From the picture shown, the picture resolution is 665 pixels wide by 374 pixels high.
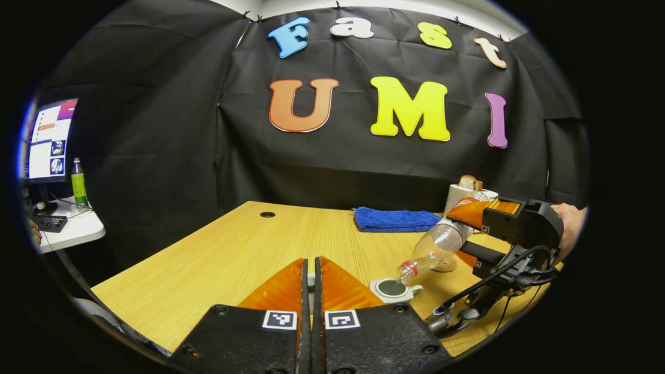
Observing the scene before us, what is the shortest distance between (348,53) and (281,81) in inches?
14.29

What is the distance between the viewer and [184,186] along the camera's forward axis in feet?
1.927

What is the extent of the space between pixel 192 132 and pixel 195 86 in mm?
243

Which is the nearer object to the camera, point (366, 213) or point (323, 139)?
point (366, 213)

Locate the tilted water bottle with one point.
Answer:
(435, 249)

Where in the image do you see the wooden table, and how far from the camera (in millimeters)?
[219,255], 302 millimeters

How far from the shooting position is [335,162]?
725 millimetres

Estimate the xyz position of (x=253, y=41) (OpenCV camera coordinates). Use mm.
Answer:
(-432, -960, 711)

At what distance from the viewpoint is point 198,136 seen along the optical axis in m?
0.624

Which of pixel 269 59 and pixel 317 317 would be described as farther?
pixel 269 59

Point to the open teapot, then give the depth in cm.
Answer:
(392,289), 20.9 cm

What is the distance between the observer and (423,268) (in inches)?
8.18

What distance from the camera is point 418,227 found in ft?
1.799

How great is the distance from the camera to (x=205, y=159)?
680 millimetres

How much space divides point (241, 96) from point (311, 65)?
1.238ft

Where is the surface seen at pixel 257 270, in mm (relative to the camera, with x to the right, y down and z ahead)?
(-128, 170, 286)

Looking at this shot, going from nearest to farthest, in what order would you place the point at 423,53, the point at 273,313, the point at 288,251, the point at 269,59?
the point at 273,313 → the point at 288,251 → the point at 423,53 → the point at 269,59

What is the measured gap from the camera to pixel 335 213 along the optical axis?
694mm

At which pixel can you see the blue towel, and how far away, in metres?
(396, 220), 0.583 metres

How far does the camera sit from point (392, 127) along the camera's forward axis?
691mm

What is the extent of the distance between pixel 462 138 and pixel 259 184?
0.914 meters
